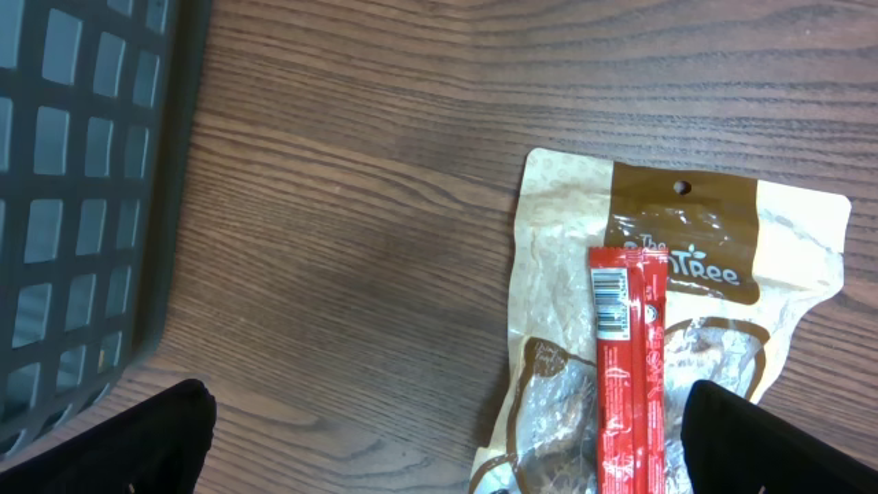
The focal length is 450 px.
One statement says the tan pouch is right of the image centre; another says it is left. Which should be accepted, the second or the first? the first
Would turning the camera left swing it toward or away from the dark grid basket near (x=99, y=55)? toward
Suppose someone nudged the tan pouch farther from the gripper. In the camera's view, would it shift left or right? right
